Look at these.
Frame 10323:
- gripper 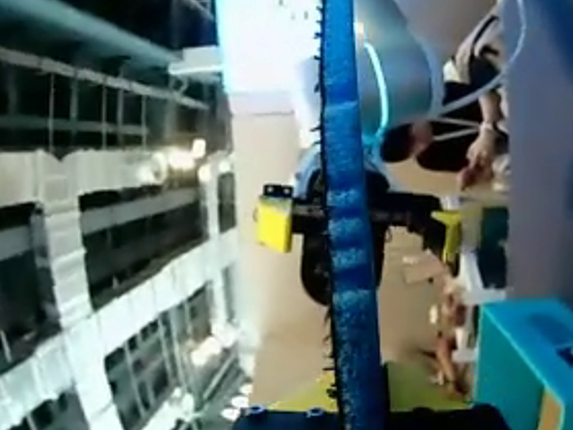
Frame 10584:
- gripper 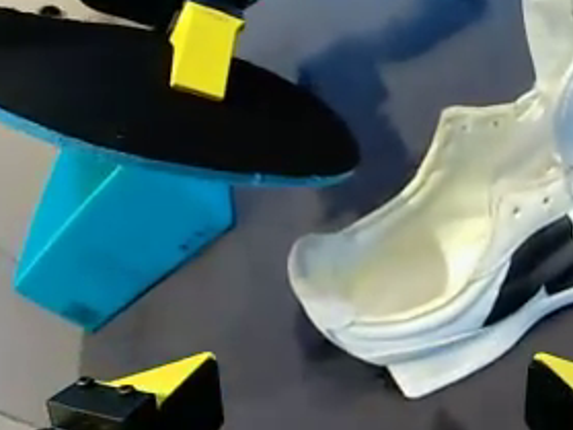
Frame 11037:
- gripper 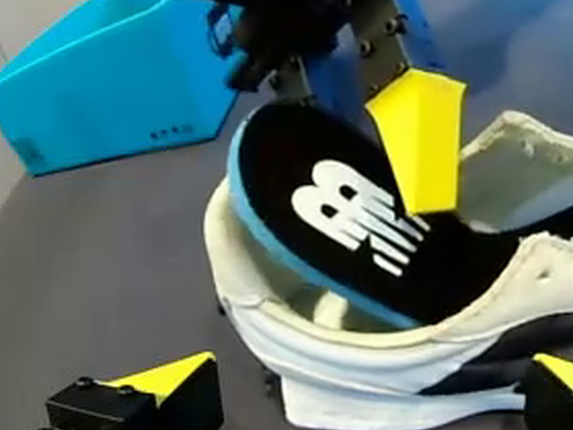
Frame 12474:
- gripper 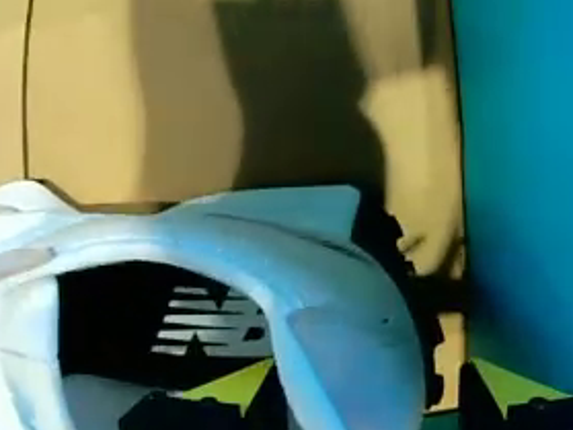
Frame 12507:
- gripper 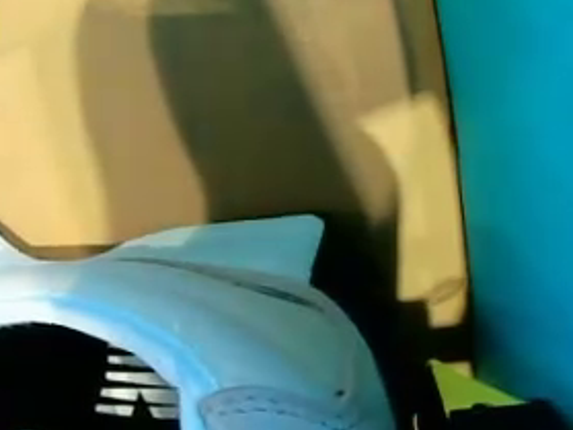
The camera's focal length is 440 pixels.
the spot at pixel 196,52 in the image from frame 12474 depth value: 0.18 meters
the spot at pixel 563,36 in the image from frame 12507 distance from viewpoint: 0.07 meters
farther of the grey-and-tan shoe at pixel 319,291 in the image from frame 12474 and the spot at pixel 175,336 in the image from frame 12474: The spot at pixel 175,336 in the image from frame 12474
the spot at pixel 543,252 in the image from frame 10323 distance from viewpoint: 0.70 meters
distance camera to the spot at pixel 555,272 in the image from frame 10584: 0.18 meters
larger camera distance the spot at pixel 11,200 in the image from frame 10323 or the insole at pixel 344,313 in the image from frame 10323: The spot at pixel 11,200 in the image from frame 10323
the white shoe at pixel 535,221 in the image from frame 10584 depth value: 0.17 meters
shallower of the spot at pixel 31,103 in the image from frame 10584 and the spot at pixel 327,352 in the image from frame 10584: The spot at pixel 31,103 in the image from frame 10584
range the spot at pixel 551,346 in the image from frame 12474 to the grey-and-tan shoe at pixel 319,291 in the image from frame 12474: 0.07 meters
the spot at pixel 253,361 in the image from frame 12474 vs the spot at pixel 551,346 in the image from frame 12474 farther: The spot at pixel 253,361 in the image from frame 12474
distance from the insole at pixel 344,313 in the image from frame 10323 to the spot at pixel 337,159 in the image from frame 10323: 0.03 meters
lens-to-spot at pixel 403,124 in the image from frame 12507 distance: 0.15 meters
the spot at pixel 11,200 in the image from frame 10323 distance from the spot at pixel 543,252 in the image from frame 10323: 4.16 meters
